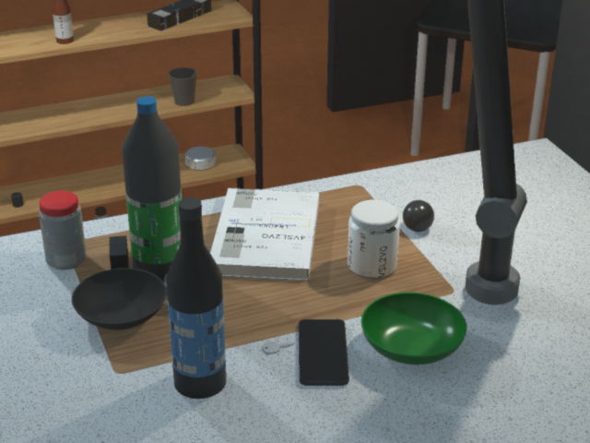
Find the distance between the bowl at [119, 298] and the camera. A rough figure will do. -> about 1.7m
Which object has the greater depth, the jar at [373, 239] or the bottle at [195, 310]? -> the jar
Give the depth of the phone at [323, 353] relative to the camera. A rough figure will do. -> about 1.6m
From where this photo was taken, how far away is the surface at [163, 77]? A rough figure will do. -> about 4.1m
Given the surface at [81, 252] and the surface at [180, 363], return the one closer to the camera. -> the surface at [180, 363]
